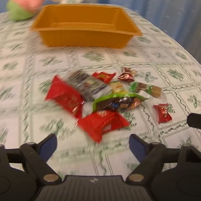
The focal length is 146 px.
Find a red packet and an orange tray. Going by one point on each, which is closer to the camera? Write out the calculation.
Red packet: pixel (102, 123), depth ≈ 19.8 cm
Orange tray: pixel (86, 35), depth ≈ 32.1 cm
Comparison: 19.8 < 32.1
Closer to the camera: red packet
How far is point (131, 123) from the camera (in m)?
0.230
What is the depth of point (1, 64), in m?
0.293
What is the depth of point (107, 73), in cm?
27.2
